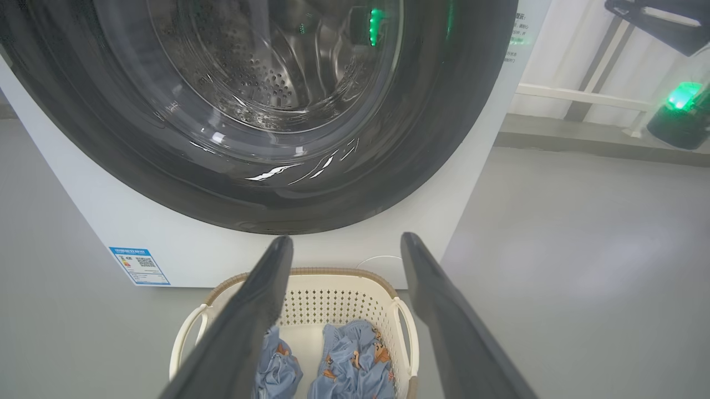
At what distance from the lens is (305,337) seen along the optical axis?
477 mm

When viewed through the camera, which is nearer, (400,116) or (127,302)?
(400,116)

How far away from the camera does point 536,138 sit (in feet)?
3.77

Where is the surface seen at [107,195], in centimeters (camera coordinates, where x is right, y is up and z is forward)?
(-33.8, -0.6, 37.1)

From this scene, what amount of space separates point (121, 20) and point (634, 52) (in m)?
1.58

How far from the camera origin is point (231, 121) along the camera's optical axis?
1.122 feet

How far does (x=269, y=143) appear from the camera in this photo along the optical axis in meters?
0.36

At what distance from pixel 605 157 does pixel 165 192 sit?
151.4 cm

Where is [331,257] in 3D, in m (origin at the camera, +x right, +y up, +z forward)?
(-0.035, -0.115, 0.477)

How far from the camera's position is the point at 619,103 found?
1.11 meters

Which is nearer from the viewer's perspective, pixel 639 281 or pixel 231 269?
pixel 231 269

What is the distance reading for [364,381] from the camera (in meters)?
0.36

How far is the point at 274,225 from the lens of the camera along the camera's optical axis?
1.216 feet

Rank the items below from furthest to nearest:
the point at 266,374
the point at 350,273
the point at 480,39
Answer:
the point at 350,273
the point at 266,374
the point at 480,39

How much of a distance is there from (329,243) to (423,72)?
0.30 meters

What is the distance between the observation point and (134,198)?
0.37m

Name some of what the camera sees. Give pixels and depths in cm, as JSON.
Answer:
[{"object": "washing machine door", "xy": [388, 167], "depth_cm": 31.9}]

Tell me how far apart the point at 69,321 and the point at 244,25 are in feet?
1.92
